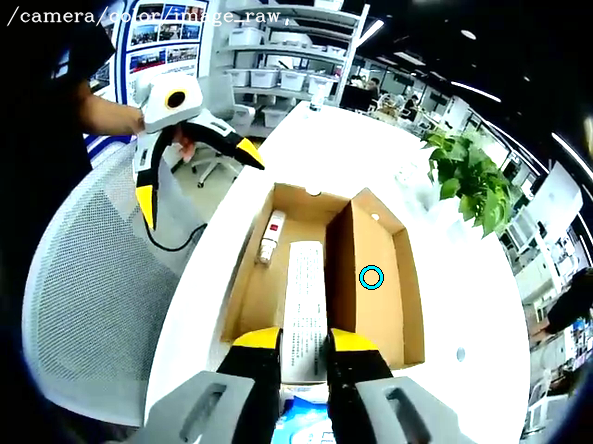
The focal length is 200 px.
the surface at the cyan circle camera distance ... 28.6 cm.
